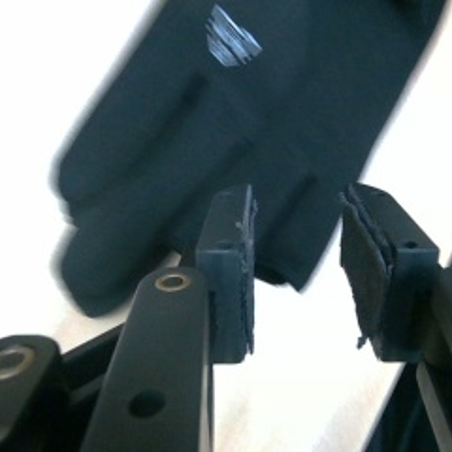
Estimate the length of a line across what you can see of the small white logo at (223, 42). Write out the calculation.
Physical size ≈ 1.7 cm
Opposite edges: (212, 54), (240, 26)
Apparent size = √((240 - 212)² + (54 - 26)²) = 40 px
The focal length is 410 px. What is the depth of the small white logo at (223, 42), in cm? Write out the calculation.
Distance from the camera = focal length · physical size / apparent size = 410 · 1.7 / 40 = 17.4 cm
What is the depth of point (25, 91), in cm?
15.4
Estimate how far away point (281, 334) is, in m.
0.173
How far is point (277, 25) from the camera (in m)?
0.174
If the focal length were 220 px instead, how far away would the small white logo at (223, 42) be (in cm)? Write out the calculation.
Distance from the camera = focal length · physical size / apparent size = 220 · 1.7 / 40 = 9.3 cm
